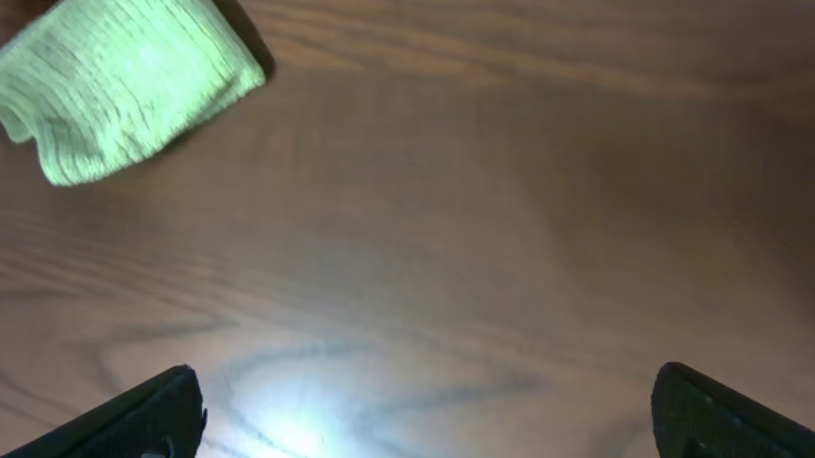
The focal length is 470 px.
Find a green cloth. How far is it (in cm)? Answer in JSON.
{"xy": [129, 65], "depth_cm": 30.7}
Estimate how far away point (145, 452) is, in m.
0.08
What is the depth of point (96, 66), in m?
0.31
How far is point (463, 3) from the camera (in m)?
0.32
